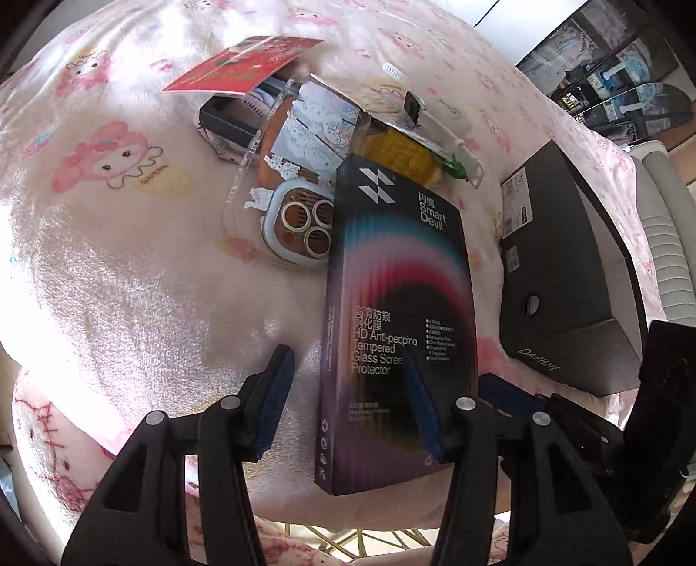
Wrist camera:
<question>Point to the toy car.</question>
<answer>no toy car in this image</answer>
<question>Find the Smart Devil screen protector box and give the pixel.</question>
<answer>x=392, y=305</answer>
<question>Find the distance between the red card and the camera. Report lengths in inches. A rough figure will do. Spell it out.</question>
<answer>six inches</answer>
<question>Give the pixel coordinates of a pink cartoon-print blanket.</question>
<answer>x=131, y=270</answer>
